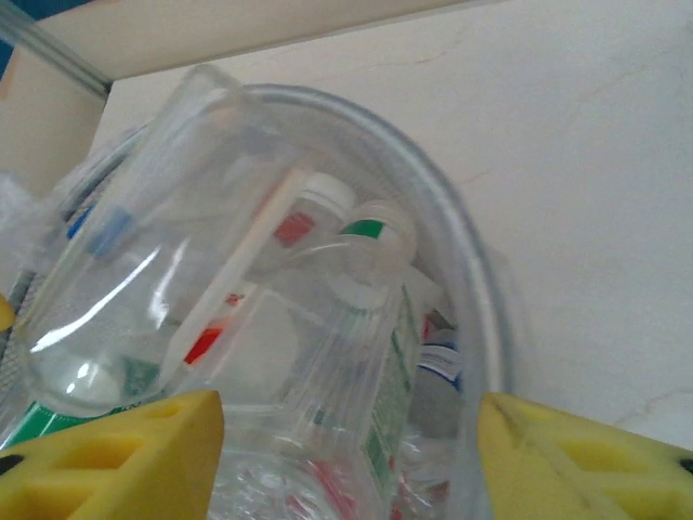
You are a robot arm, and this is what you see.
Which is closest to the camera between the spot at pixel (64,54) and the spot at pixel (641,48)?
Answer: spot at pixel (641,48)
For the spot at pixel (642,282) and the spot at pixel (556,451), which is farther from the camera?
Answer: spot at pixel (642,282)
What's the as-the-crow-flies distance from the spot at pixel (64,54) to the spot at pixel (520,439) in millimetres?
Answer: 955
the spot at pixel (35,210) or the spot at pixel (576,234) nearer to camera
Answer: spot at pixel (35,210)
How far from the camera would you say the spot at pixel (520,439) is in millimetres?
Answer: 73
